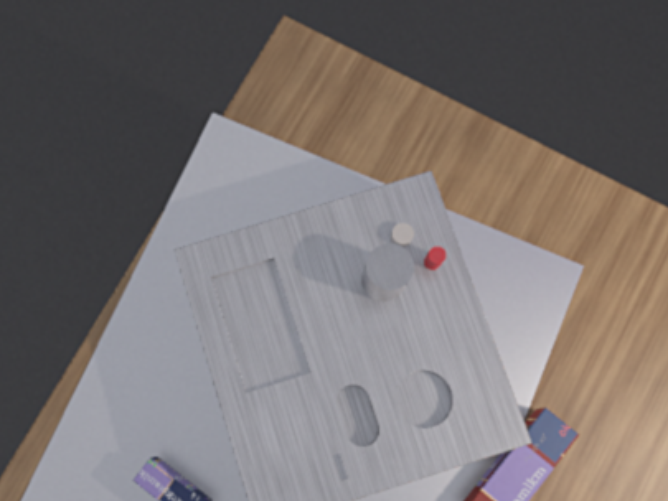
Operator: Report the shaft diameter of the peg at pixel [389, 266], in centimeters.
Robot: 3.2 cm
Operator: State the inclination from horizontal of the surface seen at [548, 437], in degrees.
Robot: 0°
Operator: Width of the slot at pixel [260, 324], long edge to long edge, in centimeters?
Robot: 4.8 cm
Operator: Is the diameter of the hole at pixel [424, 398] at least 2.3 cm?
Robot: yes
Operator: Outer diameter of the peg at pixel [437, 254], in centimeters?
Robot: 1.2 cm
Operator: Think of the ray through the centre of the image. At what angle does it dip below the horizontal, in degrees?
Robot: 75°
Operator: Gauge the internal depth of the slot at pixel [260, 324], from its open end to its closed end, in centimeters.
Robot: 0.6 cm
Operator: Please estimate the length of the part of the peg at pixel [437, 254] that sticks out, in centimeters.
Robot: 2.0 cm
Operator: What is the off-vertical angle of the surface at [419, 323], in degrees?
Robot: 90°
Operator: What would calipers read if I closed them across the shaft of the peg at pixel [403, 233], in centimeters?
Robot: 1.5 cm
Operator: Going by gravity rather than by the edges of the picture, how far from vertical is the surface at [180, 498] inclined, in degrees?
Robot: 90°
